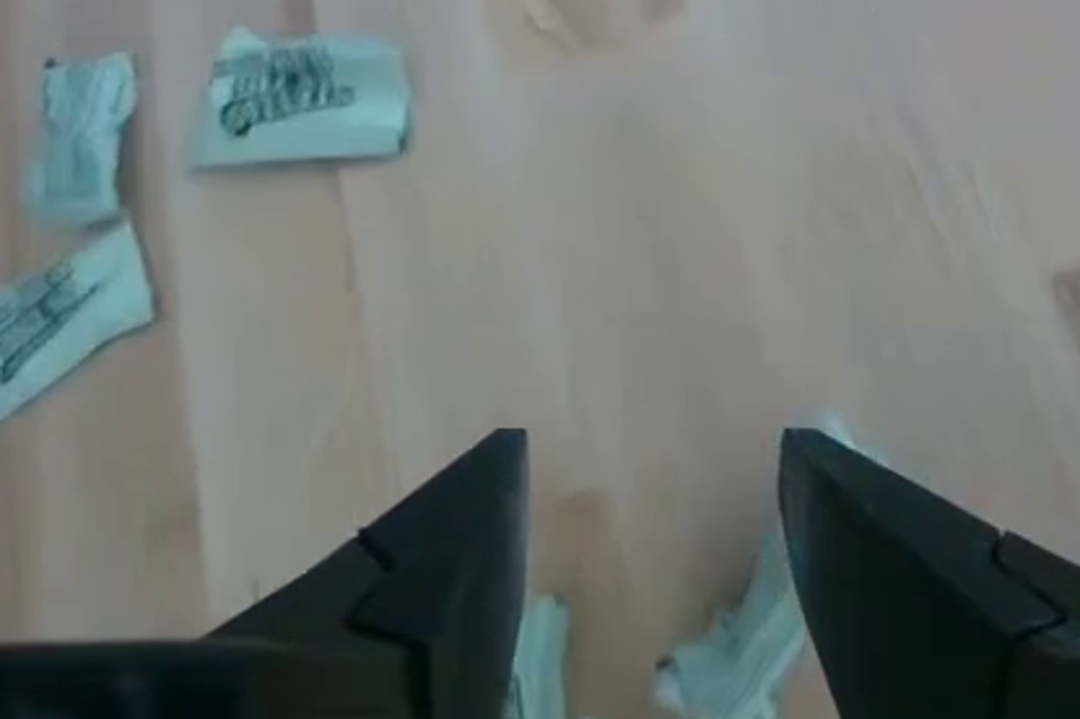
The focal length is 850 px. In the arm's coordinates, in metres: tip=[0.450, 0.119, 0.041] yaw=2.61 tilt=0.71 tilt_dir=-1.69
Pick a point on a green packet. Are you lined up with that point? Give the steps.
Green packet: pixel (305, 97)
Where the gripper would land if it went straight down: (734, 501)
Offset right in the image ≈ -0.095 m
Offset up in the image ≈ 0.094 m
Image right, in the arm's axes = (cos(yaw), sin(yaw)) = (cos(2.61), sin(2.61)) = (-0.862, 0.507)
Image up, in the arm's axes = (-sin(yaw), cos(yaw)) = (-0.507, -0.862)
Move = offset right · image right + offset up · image up = -0.095 · (-0.862, 0.507) + 0.094 · (-0.507, -0.862) = (0.034, -0.129) m
New position = tip + move = (0.450, 0.119) + (0.034, -0.129) = (0.484, -0.010) m
Length of the move = √(0.034² + (-0.129)²) = 0.133 m
Lined up (within 0.02 m)? 0.133 ≥ 0.02, so no
